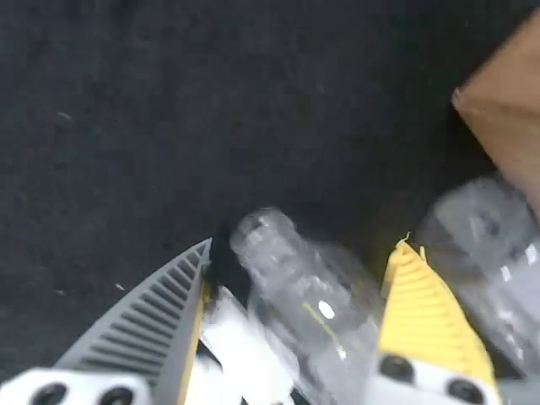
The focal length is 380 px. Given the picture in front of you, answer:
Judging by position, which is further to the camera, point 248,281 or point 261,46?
point 248,281

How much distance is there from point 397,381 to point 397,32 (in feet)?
0.318

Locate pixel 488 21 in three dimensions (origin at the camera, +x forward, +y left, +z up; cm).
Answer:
(11.9, -7.1, 5.5)

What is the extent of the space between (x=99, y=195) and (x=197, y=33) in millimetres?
59

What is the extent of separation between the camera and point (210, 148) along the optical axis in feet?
0.403

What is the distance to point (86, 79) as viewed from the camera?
0.112 m

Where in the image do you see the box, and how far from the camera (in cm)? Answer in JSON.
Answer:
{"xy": [506, 101], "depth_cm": 10.5}

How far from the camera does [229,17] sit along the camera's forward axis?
0.110 metres

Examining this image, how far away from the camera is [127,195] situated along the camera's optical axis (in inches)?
4.92

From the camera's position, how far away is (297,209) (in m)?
0.134

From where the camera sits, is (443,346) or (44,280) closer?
(443,346)

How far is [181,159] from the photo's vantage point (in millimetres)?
123

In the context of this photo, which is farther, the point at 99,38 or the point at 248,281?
the point at 248,281

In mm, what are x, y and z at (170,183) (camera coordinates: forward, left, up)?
(125, 29, 5)

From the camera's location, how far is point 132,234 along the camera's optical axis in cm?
13.0

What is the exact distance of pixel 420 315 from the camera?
0.308 feet

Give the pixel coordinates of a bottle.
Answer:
(291, 283)

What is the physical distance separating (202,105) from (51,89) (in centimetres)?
4.3

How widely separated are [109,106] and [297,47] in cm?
5.9
